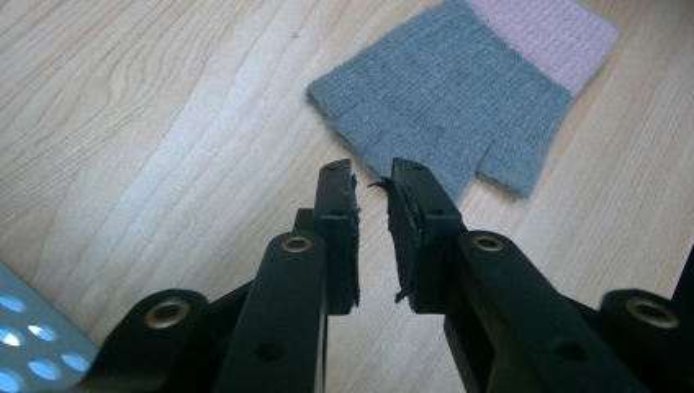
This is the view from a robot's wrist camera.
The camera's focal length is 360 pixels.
is the camera less than 30 centimeters away from the pink-cuffed glove at (459, 105)
(Y/N) Y
How far from the camera would you say the surface at (149, 161) is? In cm, please. 16.1 centimeters from the camera.
From the camera, how far is the surface at (49, 287)? In cm, please. Approximately 14.2 centimeters.
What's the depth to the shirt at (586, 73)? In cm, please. This photo doesn't show any shirt.
